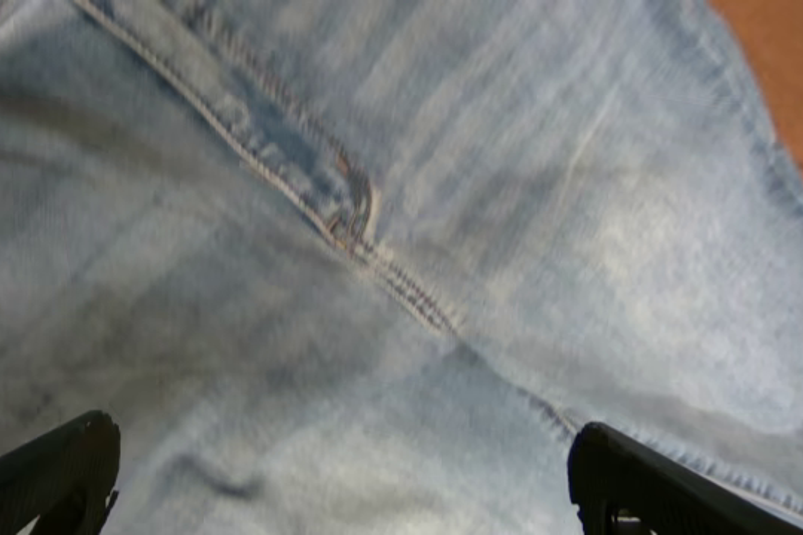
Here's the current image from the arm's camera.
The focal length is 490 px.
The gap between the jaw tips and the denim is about fourteen centimetres.
